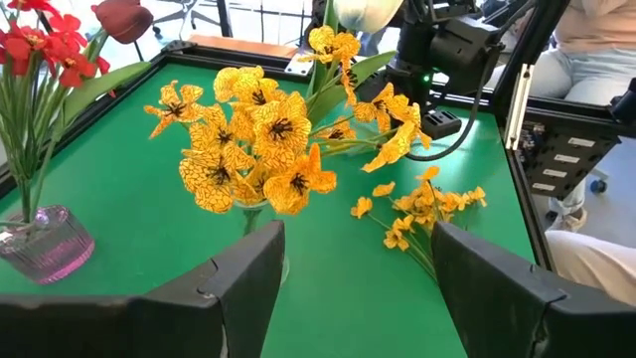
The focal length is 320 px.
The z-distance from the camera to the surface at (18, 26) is 10.1in.
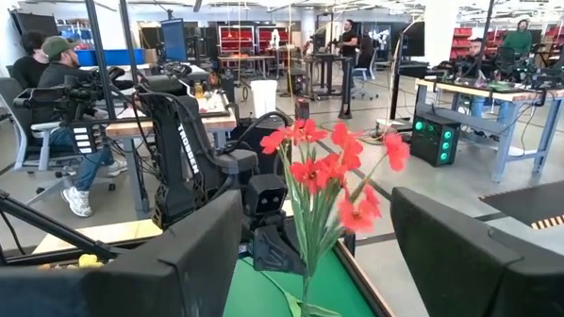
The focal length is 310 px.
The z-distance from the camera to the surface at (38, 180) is 115.0in.
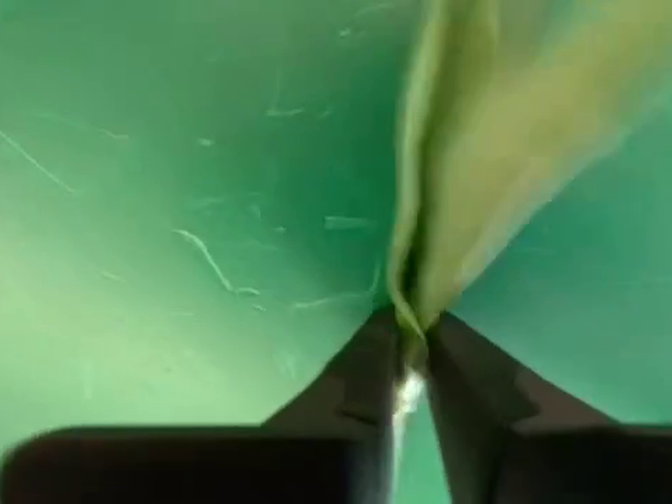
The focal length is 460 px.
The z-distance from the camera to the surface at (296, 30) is 3.5in.
